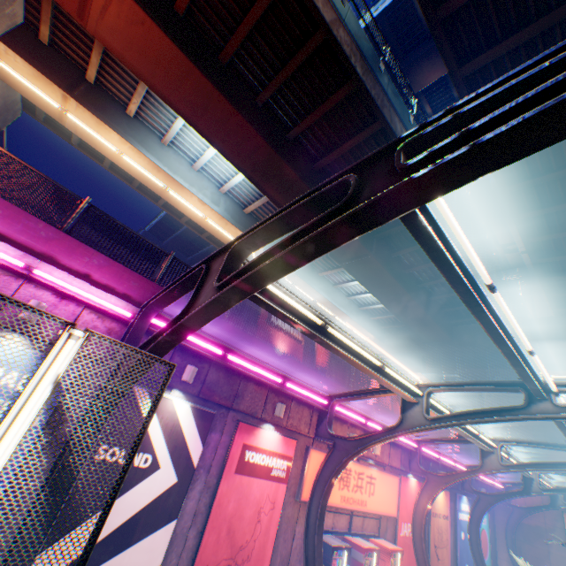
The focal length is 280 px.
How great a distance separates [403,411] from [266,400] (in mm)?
4278

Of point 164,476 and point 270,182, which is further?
point 270,182

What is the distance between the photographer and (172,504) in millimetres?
6969

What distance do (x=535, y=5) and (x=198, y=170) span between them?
13.3m

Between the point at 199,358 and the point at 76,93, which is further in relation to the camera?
the point at 76,93

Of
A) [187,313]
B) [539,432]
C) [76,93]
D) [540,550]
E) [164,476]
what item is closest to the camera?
[187,313]

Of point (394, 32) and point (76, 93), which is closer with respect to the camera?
point (76, 93)

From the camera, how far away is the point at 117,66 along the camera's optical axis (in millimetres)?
11484

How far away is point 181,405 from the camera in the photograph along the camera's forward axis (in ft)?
24.8

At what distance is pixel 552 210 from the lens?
1155cm

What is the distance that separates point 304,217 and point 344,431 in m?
11.1

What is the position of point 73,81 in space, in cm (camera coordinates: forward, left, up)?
(1169, 864, 831)

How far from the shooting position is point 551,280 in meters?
15.5

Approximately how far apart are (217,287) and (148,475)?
5740 millimetres

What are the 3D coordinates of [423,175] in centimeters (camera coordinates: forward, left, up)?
(221, -110, 84)

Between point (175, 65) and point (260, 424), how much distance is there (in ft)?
39.8

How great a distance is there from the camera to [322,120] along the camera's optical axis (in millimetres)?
11203

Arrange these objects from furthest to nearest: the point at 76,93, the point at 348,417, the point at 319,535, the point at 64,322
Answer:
the point at 76,93 > the point at 348,417 > the point at 319,535 > the point at 64,322

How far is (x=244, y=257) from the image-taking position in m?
4.51

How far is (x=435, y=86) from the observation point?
21.9m

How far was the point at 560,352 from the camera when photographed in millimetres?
17328

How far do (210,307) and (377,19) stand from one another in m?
25.3

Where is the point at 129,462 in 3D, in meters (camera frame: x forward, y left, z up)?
(3.28, 1.78, -2.08)
